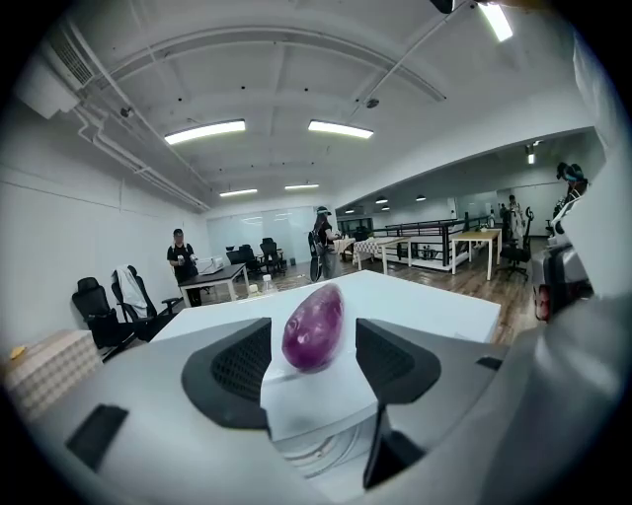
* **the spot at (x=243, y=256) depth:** 15 ft
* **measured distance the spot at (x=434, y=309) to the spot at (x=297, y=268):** 16 ft
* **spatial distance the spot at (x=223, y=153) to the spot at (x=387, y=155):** 14 ft
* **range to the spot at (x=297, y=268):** 16 ft
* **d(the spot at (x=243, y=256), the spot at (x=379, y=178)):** 15 ft
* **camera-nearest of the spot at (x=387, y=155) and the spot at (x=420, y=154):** the spot at (x=420, y=154)
